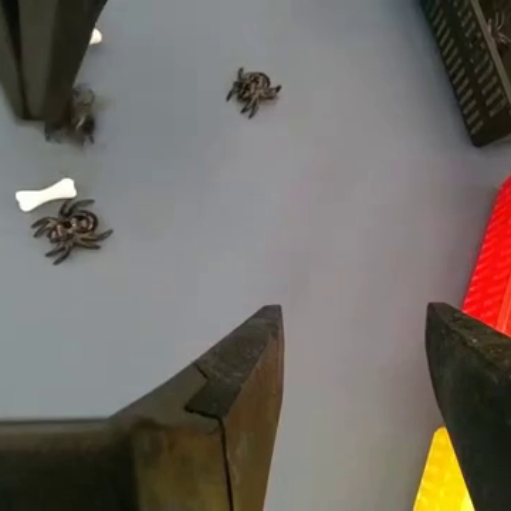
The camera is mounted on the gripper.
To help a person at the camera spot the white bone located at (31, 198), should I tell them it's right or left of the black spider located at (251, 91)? left
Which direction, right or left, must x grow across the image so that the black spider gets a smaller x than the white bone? left
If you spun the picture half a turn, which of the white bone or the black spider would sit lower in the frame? the black spider
